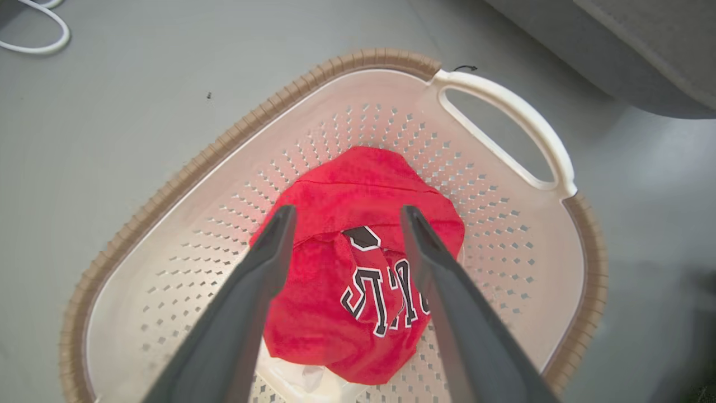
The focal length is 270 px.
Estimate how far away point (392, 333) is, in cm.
23.1
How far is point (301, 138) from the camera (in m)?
0.22
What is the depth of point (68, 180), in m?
0.31
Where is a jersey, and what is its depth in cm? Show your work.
Pixel: (358, 191)
Opposite edges: (302, 364), (396, 152)
Size in the image = √((396 − 302)² + (364 − 152)²) = 232 px
Physical size ≈ 20.5 cm
Depth = focal length × physical size ÷ size in the image = 270 × 20.5 ÷ 232 = 23.9 cm
